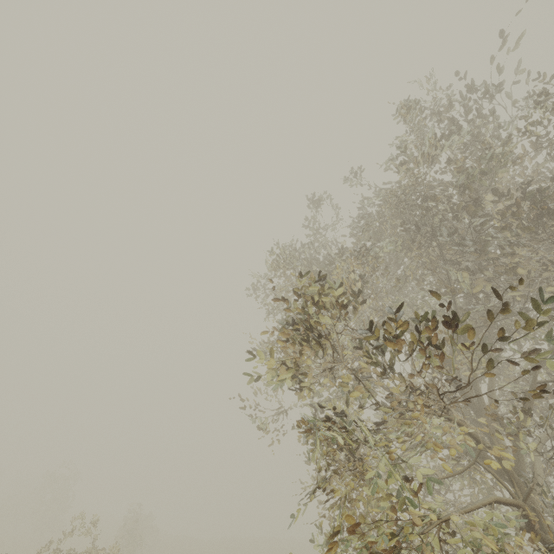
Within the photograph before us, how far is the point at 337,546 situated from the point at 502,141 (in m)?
7.31

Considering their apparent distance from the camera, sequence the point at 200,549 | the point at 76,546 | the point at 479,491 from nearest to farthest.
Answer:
the point at 479,491
the point at 76,546
the point at 200,549

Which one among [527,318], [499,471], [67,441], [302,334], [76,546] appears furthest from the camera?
[67,441]

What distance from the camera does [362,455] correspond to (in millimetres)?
3779

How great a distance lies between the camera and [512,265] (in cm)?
548

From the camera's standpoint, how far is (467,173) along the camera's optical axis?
16.9ft

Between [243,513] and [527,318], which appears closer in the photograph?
[527,318]

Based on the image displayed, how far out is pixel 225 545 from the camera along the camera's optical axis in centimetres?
3241

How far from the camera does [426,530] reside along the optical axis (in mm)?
3156

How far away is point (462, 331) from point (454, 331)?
73mm

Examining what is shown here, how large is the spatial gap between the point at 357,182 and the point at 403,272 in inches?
115

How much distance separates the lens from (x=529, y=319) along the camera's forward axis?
7.88 feet

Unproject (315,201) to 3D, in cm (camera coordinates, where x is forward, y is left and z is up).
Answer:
(877, -122, 240)

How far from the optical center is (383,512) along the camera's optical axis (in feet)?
12.5

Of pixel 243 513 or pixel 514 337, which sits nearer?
pixel 514 337

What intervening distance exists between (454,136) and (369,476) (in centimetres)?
578

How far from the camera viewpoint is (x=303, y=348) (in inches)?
149

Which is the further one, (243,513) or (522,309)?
(243,513)

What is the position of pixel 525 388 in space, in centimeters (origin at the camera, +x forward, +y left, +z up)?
(730, -656, -293)
